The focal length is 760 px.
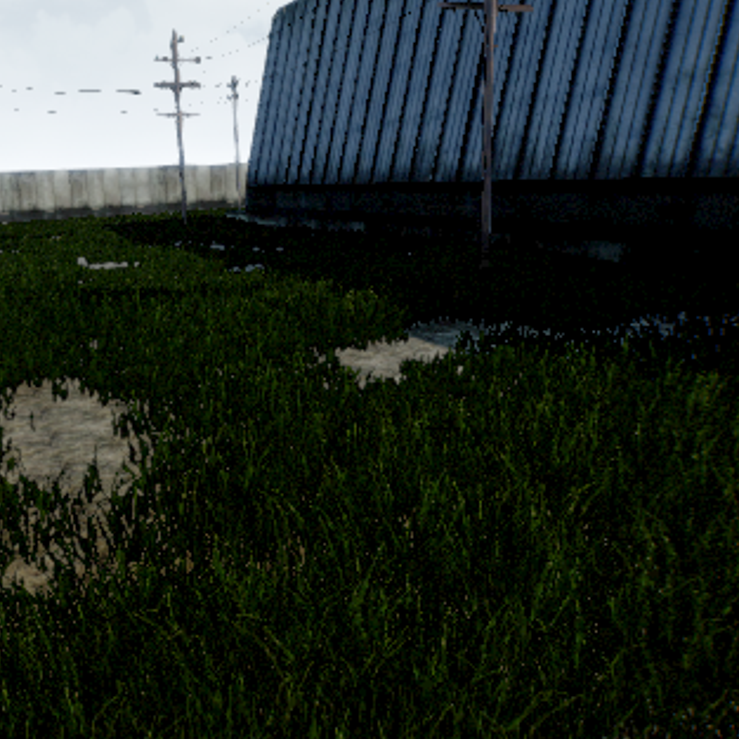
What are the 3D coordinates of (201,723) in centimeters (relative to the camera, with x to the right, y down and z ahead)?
(-72, 148, 315)

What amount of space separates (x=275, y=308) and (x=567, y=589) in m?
9.33

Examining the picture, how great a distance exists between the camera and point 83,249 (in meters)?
27.3

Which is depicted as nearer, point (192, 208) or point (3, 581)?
point (3, 581)

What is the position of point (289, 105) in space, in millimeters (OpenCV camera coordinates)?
(-4313, -13682, 38309)

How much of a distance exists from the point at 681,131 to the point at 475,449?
14816 mm

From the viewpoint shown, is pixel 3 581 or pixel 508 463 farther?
pixel 508 463

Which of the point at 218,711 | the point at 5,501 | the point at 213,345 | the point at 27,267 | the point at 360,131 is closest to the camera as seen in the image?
the point at 218,711

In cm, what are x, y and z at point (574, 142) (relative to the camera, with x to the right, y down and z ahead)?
(537, -617, 2126)

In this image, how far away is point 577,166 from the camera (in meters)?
21.1

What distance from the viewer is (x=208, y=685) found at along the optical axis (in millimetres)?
3134

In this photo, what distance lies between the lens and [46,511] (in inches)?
207

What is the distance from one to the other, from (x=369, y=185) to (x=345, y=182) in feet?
8.23

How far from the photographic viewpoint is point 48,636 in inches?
151

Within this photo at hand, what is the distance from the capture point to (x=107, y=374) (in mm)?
9473

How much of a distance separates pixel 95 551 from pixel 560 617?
9.74 feet

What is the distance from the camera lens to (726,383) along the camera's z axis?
7.71 meters

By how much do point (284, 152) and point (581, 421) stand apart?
3380cm

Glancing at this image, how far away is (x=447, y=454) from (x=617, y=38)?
17.5 metres

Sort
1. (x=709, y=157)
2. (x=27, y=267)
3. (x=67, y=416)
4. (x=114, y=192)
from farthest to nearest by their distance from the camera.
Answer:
(x=114, y=192)
(x=27, y=267)
(x=709, y=157)
(x=67, y=416)

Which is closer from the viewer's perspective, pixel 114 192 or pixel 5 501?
pixel 5 501

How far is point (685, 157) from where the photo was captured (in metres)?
18.3

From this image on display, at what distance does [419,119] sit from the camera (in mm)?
27646
